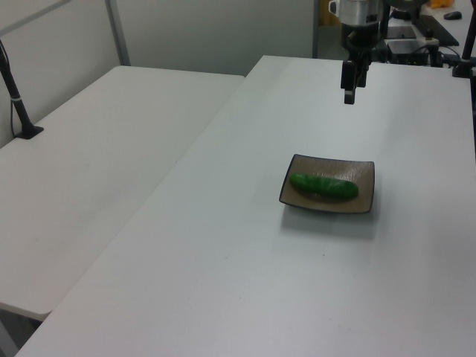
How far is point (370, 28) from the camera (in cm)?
92.6
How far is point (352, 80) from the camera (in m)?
0.94
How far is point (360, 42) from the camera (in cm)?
93.1
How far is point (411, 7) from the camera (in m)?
0.80
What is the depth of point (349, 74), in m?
0.94
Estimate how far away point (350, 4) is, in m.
0.89
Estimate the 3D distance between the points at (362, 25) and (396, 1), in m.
0.13
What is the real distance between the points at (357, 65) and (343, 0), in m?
0.14
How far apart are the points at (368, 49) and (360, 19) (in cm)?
6.9
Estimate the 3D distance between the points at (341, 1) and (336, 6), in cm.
4.3
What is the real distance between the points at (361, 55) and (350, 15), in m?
0.10
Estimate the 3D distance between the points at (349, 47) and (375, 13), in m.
0.08
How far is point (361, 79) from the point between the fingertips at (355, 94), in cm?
4.7
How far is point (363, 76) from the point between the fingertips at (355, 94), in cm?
5.2
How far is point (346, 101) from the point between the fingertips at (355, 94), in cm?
5.7
